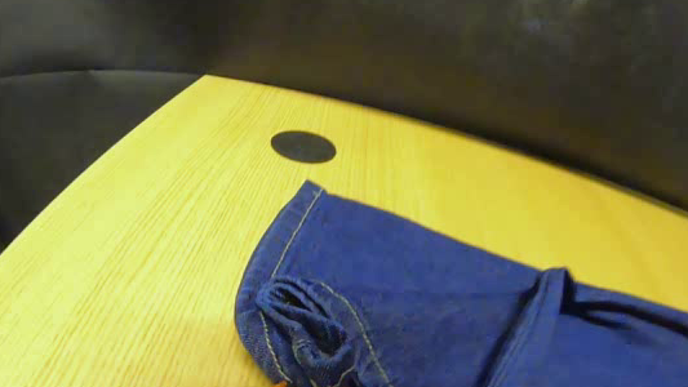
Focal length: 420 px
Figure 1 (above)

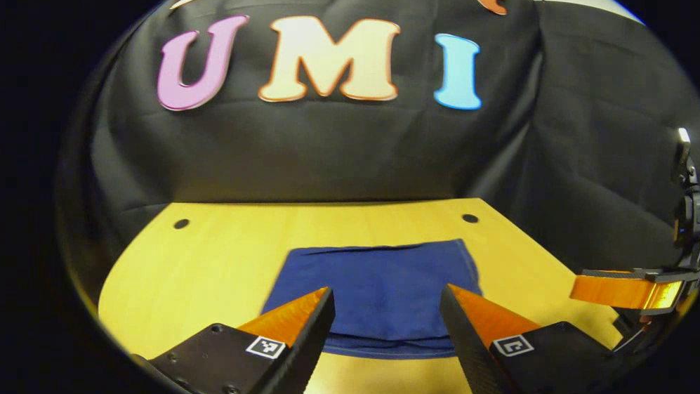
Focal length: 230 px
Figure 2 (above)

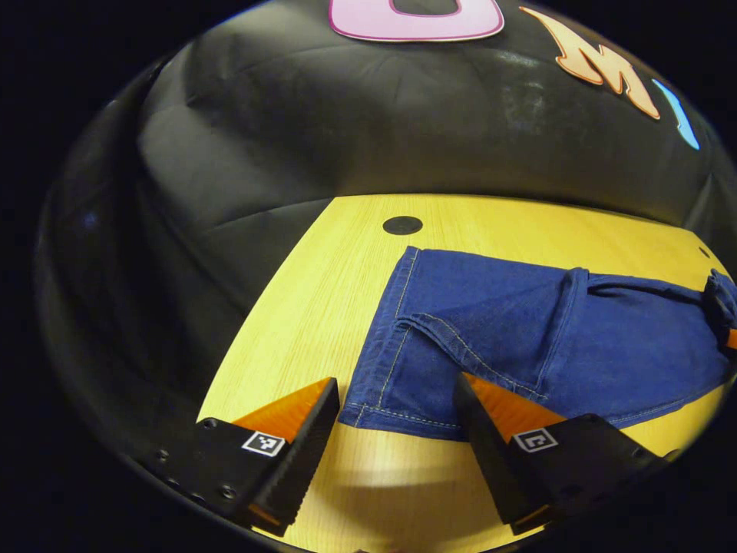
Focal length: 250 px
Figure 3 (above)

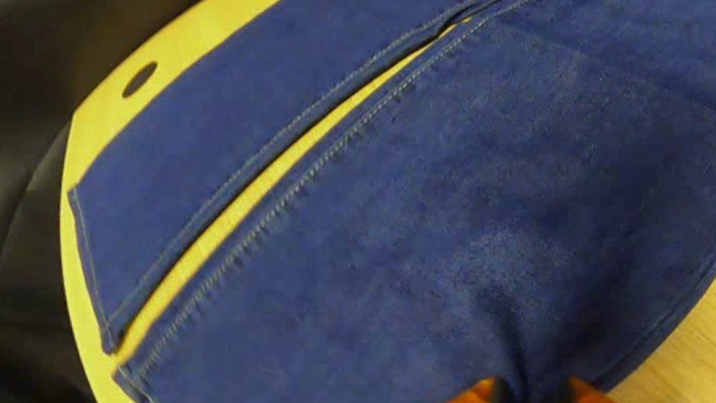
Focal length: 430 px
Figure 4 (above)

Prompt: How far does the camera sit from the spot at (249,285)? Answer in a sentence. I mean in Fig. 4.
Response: It's roughly 209 mm from the lens.

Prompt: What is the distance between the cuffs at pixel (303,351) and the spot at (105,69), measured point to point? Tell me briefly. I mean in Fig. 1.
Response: About 332 mm apart.

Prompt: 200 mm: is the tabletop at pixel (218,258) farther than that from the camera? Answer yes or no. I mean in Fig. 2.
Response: Yes

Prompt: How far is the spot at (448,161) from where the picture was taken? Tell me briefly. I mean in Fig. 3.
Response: 283 mm.

